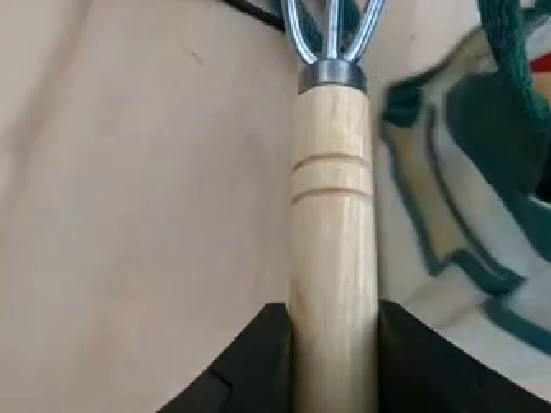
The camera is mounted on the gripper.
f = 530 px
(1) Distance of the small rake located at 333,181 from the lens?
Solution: About 10.4 cm from the camera.
